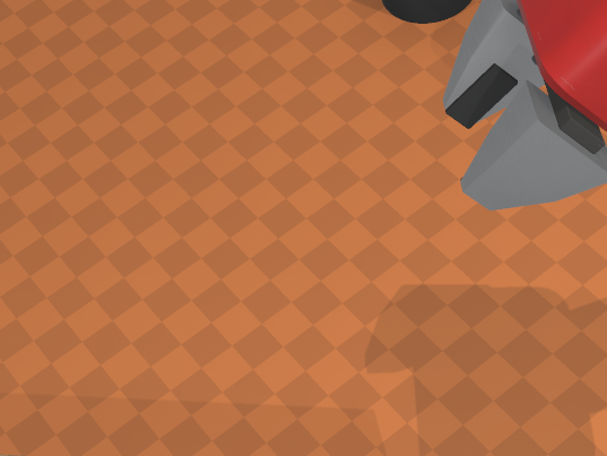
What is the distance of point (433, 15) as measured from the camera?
0.822 metres

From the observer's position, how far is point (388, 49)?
82.0 cm

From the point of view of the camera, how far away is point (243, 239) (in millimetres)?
754

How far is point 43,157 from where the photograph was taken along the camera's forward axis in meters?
0.819

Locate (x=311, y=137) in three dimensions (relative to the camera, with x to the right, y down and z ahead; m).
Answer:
(0.005, -0.052, 0.790)

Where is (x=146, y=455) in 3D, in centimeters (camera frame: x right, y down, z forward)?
(-7.8, 11.3, 68.4)

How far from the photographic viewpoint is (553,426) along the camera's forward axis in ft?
2.137

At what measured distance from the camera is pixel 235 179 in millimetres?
781

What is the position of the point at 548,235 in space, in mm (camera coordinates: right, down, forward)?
(130, 4, 718)

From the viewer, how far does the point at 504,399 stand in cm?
66.5

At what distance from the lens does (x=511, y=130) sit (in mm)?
484

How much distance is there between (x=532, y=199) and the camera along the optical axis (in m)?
0.502

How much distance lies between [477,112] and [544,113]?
0.260 ft
